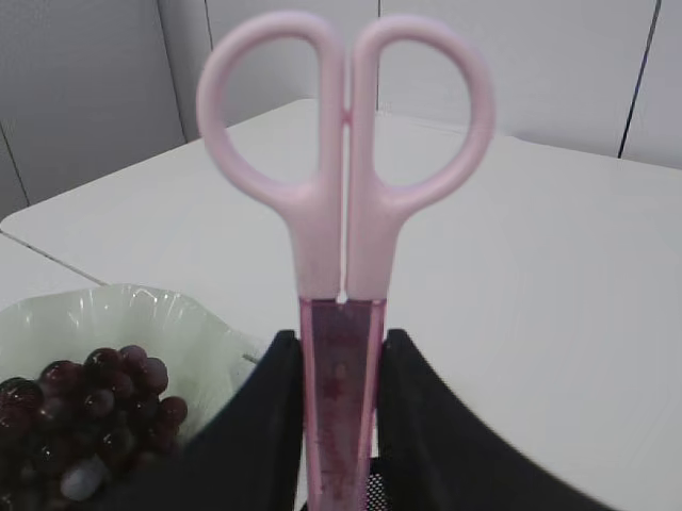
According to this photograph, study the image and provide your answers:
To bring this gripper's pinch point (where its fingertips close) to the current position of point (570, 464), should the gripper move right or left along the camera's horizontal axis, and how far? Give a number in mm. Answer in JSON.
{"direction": "right", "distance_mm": 138}

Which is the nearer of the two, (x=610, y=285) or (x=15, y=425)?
(x=15, y=425)

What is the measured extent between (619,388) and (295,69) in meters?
0.81

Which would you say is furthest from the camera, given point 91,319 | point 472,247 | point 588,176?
point 588,176

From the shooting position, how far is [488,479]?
0.07 m

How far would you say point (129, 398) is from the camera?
297mm

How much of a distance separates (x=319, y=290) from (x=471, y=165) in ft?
0.13

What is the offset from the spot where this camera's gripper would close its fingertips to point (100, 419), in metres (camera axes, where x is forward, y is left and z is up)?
(0.155, 0.126, -0.071)

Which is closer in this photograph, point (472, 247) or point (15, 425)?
point (15, 425)

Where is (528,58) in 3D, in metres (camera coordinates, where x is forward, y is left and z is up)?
(0.760, -0.266, 0.257)

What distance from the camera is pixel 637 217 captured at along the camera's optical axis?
0.57 meters

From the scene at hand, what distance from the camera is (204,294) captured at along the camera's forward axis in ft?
1.57

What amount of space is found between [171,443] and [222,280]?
0.670 ft

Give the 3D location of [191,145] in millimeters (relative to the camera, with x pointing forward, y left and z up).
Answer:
(817, 237, 141)

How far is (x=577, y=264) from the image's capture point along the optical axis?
0.50m

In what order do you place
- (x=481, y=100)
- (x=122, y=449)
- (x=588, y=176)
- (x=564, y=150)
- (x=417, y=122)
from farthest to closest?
(x=417, y=122) > (x=564, y=150) > (x=588, y=176) > (x=122, y=449) > (x=481, y=100)

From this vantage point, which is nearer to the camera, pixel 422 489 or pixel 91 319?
pixel 422 489

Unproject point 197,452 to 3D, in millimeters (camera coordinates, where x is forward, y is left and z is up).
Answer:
(72, 20, -30)

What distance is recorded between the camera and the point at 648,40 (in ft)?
2.20

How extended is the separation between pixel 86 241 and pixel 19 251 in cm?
6.6

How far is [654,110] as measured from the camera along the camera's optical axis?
0.70 metres

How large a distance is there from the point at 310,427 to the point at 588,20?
74.5 centimetres

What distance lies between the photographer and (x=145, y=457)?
0.29 m

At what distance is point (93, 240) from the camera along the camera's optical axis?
1.879 feet

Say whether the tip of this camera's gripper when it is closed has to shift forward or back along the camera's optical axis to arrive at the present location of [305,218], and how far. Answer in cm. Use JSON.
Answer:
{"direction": "back", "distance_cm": 1.8}

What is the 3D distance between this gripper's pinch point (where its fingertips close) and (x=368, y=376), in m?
0.01

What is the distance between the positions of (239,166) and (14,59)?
1047mm
